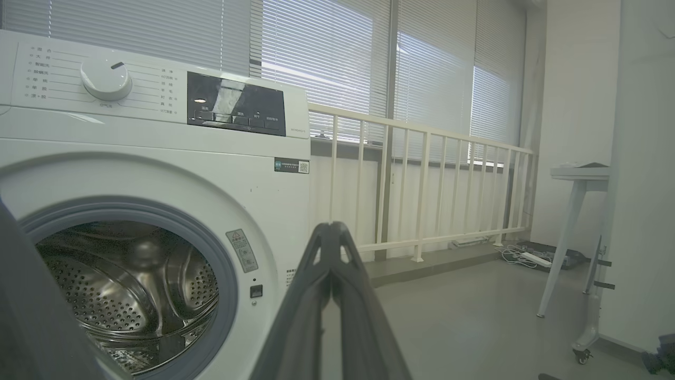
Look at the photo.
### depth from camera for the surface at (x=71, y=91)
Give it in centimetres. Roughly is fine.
The camera is 32 centimetres from the surface at (x=71, y=91).

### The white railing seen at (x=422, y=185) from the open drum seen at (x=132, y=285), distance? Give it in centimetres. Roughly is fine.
My estimate is 155 centimetres.

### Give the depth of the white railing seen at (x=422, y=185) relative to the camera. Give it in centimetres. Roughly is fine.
About 173 centimetres from the camera.

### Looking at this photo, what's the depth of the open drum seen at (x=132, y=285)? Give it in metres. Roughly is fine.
Close to 0.61 metres.

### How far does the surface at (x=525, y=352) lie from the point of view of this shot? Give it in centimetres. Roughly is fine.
Its depth is about 98 centimetres.

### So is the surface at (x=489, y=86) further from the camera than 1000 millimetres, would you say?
Yes

